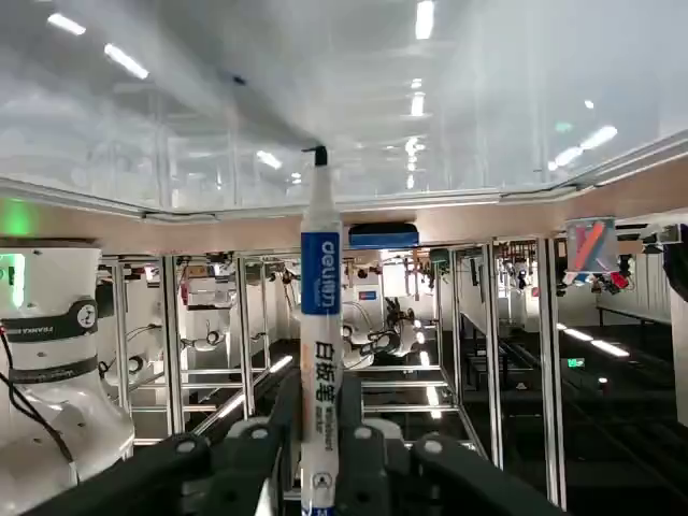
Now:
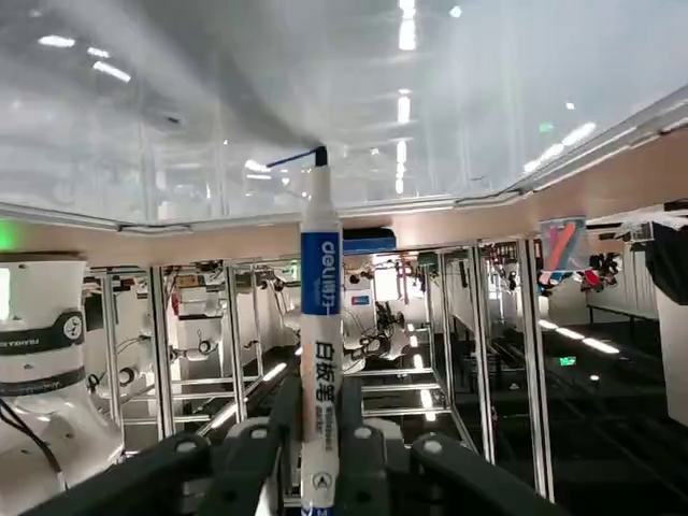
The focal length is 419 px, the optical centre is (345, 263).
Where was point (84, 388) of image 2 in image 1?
[96, 377]
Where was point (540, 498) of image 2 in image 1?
on the gripper
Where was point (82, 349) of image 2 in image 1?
[95, 338]
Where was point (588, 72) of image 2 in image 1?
out of view
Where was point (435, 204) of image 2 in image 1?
[479, 198]
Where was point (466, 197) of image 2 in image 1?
[513, 191]
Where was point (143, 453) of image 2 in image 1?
on the gripper
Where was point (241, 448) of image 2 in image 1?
on the gripper
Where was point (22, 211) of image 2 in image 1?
[43, 193]
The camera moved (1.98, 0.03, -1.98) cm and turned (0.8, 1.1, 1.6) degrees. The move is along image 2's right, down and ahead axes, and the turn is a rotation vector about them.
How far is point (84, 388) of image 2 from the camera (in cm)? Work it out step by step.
Match in image 1: (96, 377)
Lens distortion: small
Corrected for the turn = (96, 377) rotated by (-0.8, -1.1, -1.6) degrees = (87, 392)
Parallax in y = 392 - 388 = 4 px, too small to triangulate
Estimated depth ≈ 70.7 cm
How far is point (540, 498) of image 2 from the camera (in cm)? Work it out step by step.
Match in image 1: it moves with the camera, so can't triangulate
Estimated depth ≈ 8.4 cm
